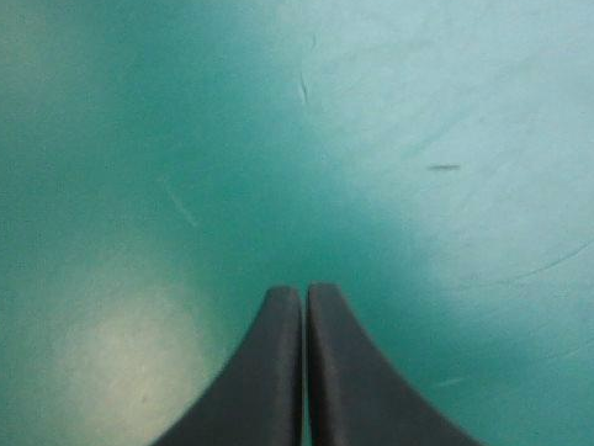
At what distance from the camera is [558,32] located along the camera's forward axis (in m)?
0.187

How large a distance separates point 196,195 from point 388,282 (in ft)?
0.222

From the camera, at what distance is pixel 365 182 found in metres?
0.193

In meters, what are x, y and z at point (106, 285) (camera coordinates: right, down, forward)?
(-0.062, 0.020, 0.202)

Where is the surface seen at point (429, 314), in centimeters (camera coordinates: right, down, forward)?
(4.1, 2.8, 19.2)

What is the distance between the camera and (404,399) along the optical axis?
0.260ft

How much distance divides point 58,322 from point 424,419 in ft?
0.521

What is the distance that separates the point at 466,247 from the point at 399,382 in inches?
4.49

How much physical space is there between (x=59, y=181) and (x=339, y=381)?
0.151m

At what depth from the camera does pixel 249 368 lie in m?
0.088

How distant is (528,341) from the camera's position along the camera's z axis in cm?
18.8

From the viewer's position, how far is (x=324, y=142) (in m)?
0.195

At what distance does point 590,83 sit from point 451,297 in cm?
7.9

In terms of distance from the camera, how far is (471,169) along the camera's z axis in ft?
0.622

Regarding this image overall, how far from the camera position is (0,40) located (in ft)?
0.678

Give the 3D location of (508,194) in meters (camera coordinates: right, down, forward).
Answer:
(0.065, -0.009, 0.189)

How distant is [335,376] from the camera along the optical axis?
0.280 feet

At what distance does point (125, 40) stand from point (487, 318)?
0.484 ft
